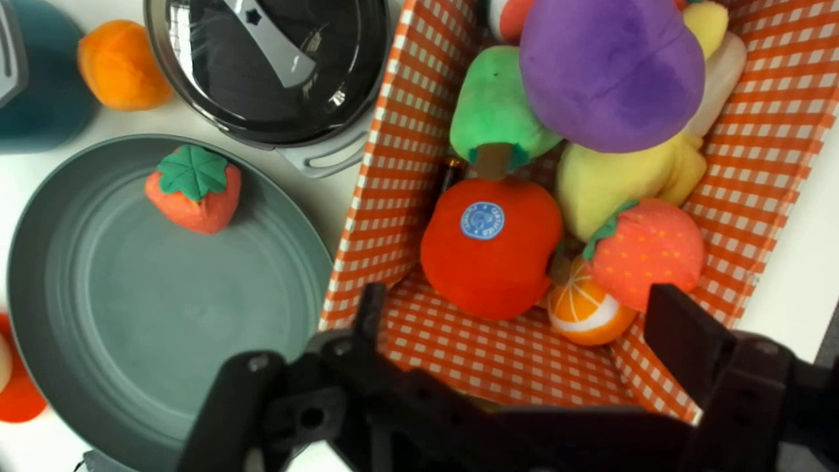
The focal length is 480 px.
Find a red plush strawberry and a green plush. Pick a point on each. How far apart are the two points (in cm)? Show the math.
Red plush strawberry: pixel (645, 250), depth ≈ 21.9 cm
Green plush: pixel (496, 122), depth ≈ 22.6 cm
Offset across the image ≈ 9.0 cm
Depth offset = 22.6 - 21.9 = 0.7 cm
Total distance = √(offset across the image² + depth offset²) = √(9.0² + 0.7²) = 9.0 cm
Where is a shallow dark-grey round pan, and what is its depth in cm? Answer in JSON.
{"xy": [144, 297], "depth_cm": 35.9}
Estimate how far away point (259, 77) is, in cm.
23.2
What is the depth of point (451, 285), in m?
0.259
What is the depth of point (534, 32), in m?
0.200
